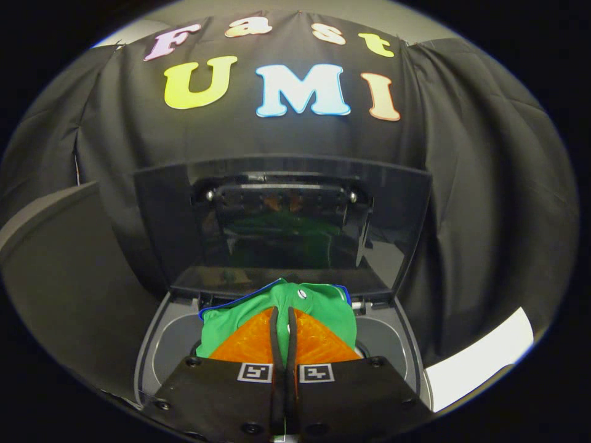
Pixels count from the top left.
<question>Give me the range from the camera to the glossy dark lid @ (399, 216).</question>
<answer>That's 208mm.</answer>
<question>Which one is farther, camera-wise: the spot at pixel (171, 264) or the spot at pixel (402, 132)?</question>
<answer>The spot at pixel (402, 132), by depth.</answer>
<question>What's the camera's distance to the spot at pixel (225, 247)?</question>
<answer>The depth is 214mm.</answer>
<question>How much more distant than the washing machine @ (167, 344) is the spot at pixel (319, 124)?</question>
<answer>Roughly 496mm.</answer>
<question>Compute the norm of the vector from the washing machine @ (167, 344) to the glossy dark lid @ (399, 216).</question>
<answer>The distance is about 346mm.</answer>
<question>What's the camera depth reading for the spot at pixel (339, 227)?</question>
<answer>Roughly 210mm from the viewpoint.</answer>
<question>Let me know whether the spot at pixel (290, 103) is farther from the camera than 290mm. Answer yes or no.</question>
<answer>Yes.</answer>
